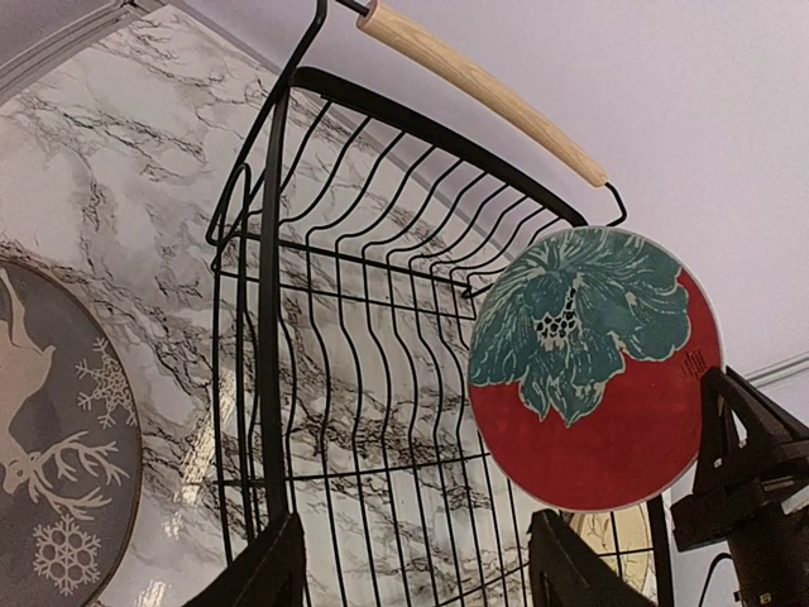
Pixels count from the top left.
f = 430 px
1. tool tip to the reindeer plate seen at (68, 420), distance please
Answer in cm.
About 21.1 cm from the reindeer plate seen at (68, 420).
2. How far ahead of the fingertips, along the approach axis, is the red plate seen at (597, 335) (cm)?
Roughly 20.4 cm ahead of the tips.
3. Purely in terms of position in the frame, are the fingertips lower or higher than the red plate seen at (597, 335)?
The fingertips are lower in the frame.
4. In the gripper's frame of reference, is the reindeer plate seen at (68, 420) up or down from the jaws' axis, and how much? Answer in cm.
The gripper's vertical error to the reindeer plate seen at (68, 420), expressed in its own frame, is 4.2 cm down.
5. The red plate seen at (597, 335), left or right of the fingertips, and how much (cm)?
It's 13.6 cm right.
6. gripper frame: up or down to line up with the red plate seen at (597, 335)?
In the end effector's frame, pointing straight at the red plate seen at (597, 335) requires the gripper to move down.
